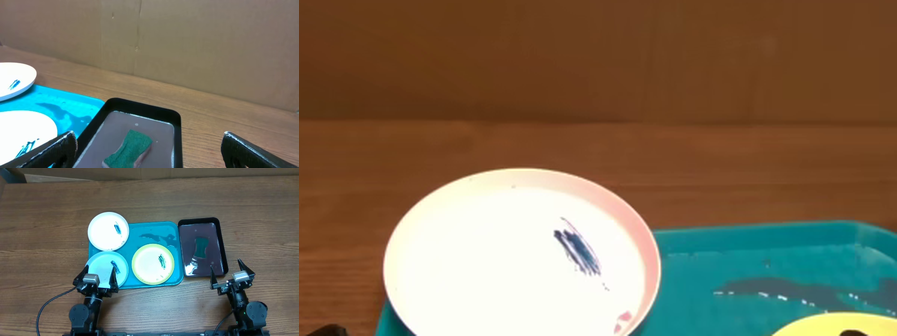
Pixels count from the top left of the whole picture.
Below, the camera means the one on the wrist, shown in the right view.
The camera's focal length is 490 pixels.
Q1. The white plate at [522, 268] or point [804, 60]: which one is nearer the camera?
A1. The white plate at [522, 268] is nearer.

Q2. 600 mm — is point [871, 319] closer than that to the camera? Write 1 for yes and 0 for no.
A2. 1

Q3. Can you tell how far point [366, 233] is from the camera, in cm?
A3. The camera is 39.2 cm from point [366, 233].

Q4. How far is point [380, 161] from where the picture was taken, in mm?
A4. Close to 498 mm.

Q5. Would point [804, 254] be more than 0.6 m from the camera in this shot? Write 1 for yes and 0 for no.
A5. 0

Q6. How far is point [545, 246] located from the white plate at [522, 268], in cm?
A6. Around 2.5 cm.

